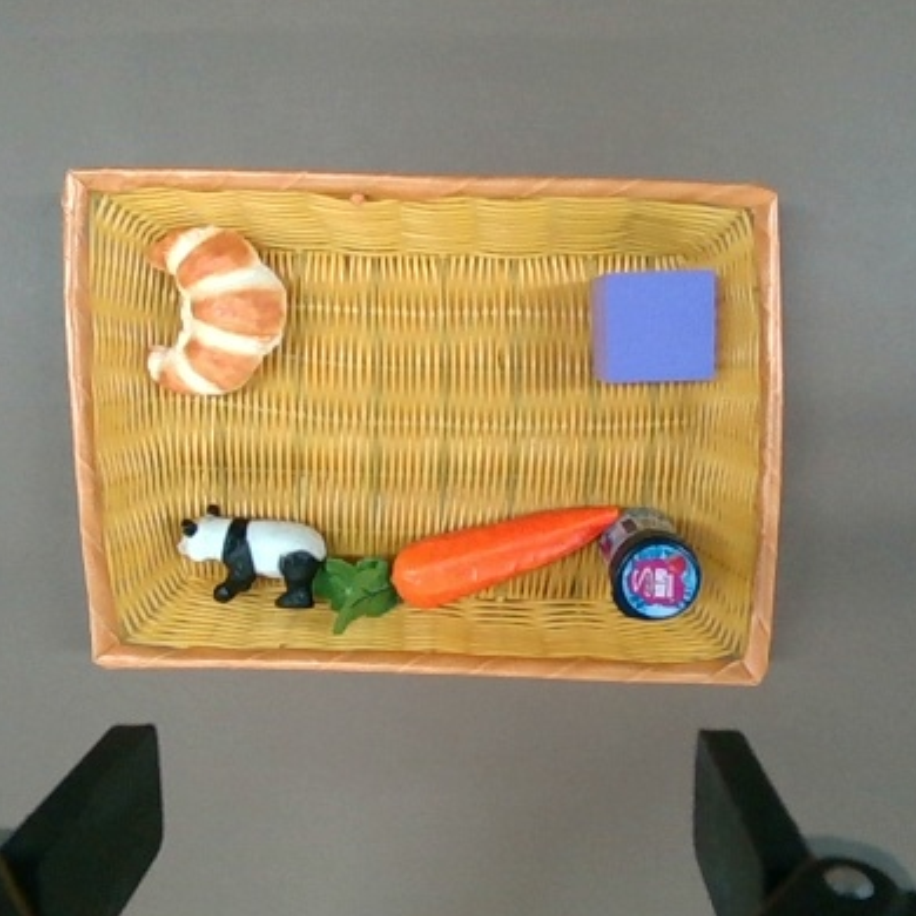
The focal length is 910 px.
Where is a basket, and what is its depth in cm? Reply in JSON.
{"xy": [426, 400], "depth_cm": 56.9}
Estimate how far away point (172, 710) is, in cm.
59.6
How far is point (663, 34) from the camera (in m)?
0.547
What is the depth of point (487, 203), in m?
0.505
